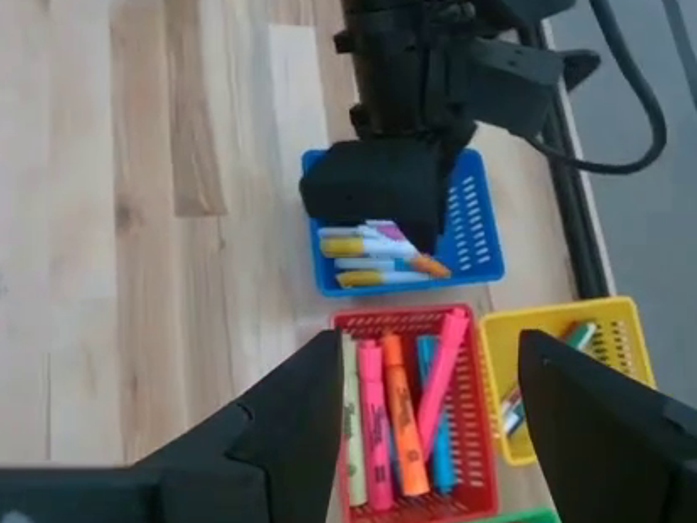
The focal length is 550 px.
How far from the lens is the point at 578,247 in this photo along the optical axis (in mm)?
513

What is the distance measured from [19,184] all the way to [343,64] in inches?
11.26

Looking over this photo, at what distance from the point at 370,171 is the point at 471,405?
0.23 meters

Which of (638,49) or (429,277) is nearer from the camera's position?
(429,277)

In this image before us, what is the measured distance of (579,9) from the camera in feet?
6.06

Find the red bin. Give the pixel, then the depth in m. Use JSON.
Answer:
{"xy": [402, 314], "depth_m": 0.409}

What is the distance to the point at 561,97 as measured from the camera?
0.55 metres

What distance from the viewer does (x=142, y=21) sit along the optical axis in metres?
0.47

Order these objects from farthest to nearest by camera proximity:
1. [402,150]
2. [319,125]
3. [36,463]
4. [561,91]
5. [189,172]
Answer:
1. [561,91]
2. [319,125]
3. [189,172]
4. [36,463]
5. [402,150]

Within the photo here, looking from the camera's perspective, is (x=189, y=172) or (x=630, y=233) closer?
(x=189, y=172)

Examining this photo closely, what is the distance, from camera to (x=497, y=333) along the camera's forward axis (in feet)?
1.54

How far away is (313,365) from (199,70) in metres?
0.44

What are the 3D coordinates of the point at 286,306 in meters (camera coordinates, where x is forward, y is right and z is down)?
(0.438, -0.049, 0.035)

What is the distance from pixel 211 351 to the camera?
0.41 m

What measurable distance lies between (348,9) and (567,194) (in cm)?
33.2

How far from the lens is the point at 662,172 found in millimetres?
1745

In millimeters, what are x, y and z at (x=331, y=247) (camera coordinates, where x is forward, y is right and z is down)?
(435, -13, -11)

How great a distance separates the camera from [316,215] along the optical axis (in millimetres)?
278
